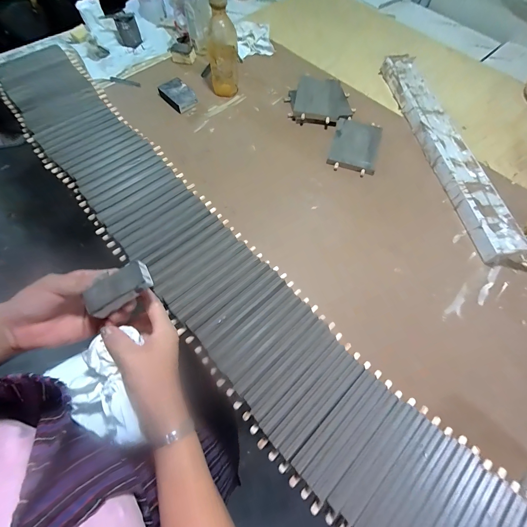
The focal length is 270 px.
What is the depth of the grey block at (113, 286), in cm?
29.6
